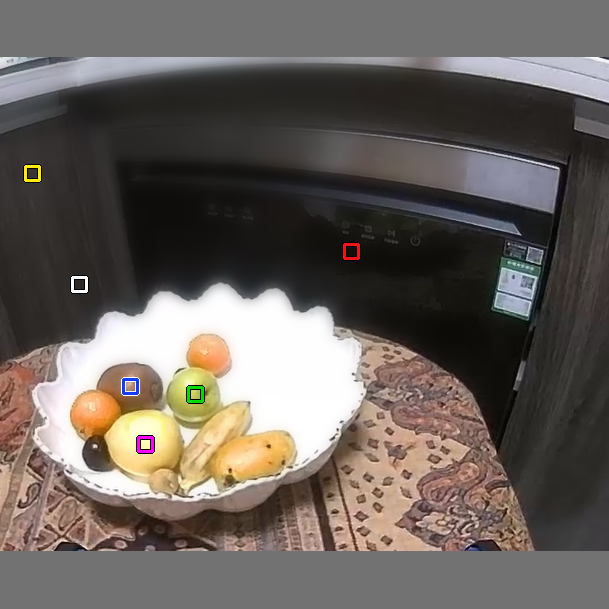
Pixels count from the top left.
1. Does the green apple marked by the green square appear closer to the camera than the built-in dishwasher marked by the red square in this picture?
Yes
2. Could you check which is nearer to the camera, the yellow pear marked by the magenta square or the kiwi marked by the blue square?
The closer one is the yellow pear.
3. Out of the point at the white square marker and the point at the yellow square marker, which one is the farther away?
The more distant is the point at the white square marker.
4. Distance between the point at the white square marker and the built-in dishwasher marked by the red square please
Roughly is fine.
Just about 17 in.
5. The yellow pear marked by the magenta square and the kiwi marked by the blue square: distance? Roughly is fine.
3 in
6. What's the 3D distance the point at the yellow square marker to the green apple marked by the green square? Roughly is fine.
Close to 17 in.
